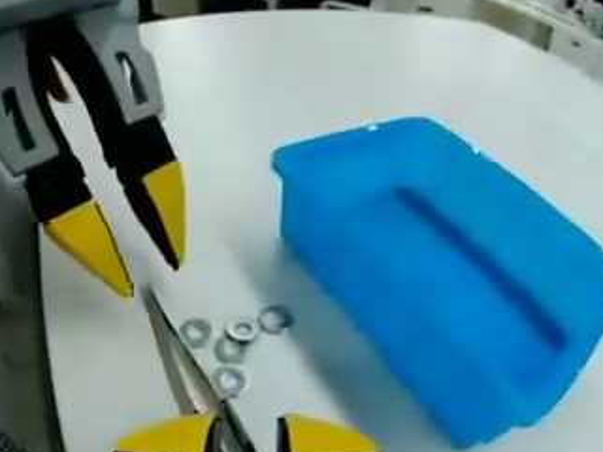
From the viewpoint of this photo, the point at [161, 179] is 0.163 metres away.
The real-world distance between the point at [161, 179] and the blue container @ [445, 268] is approximately 0.159 metres.
The blue container @ [445, 268] sits 0.217 metres from the camera.
The vector from the point at [502, 202] to the point at [357, 115] has a length of 0.187 metres.
